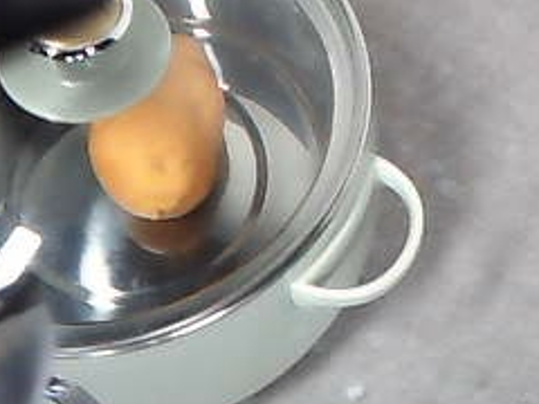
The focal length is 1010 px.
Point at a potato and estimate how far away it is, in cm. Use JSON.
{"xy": [153, 151], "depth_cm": 47.3}
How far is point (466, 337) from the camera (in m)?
0.53
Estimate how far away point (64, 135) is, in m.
0.54
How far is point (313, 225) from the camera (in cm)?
42.1
